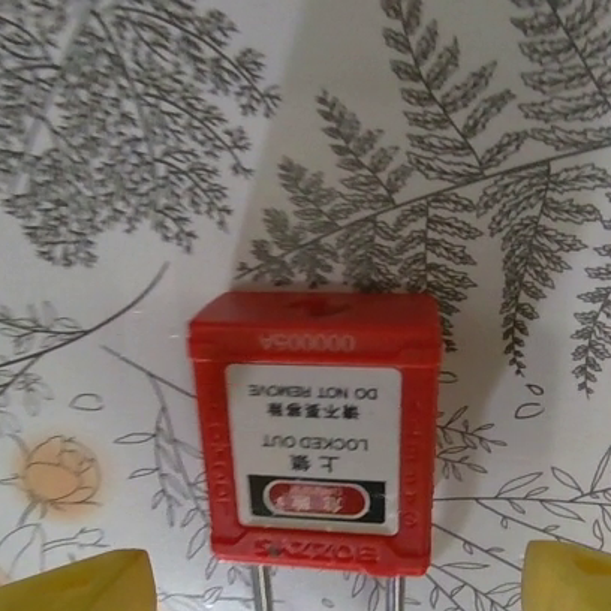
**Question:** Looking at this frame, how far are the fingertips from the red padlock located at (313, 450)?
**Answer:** 2.0 cm.

